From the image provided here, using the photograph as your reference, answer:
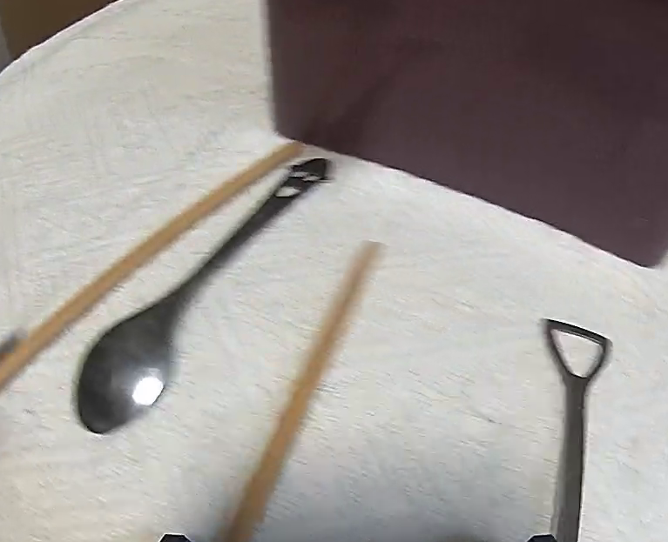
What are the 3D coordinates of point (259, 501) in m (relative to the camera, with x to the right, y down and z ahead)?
(-0.019, 0.055, 0.121)

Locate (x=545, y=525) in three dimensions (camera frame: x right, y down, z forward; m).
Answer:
(0.054, 0.062, 0.116)

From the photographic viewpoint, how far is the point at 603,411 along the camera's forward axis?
0.460 feet

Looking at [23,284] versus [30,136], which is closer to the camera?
[23,284]

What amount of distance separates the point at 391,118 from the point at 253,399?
118mm

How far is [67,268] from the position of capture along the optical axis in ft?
0.578

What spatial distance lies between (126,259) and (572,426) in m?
0.153

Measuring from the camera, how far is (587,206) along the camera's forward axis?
18.2cm

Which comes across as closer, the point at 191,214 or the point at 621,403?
the point at 621,403

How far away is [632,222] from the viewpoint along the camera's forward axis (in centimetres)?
17.7

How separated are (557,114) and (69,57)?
11.68 inches

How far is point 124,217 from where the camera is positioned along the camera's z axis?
19.3 cm

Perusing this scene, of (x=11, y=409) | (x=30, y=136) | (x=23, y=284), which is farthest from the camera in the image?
(x=30, y=136)

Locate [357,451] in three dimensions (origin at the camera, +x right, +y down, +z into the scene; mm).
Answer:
(6, 46, 131)

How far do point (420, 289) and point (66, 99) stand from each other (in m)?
0.229

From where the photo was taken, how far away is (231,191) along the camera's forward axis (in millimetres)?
202

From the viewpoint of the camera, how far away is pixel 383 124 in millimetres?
203

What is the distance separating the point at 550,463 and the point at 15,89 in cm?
34.7

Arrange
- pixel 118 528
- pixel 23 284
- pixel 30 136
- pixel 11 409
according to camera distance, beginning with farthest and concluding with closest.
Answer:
pixel 30 136
pixel 23 284
pixel 11 409
pixel 118 528

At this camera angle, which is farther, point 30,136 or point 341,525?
point 30,136

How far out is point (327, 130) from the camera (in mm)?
217

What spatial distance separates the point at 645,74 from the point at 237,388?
156 mm

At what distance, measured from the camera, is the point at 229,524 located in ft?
0.383
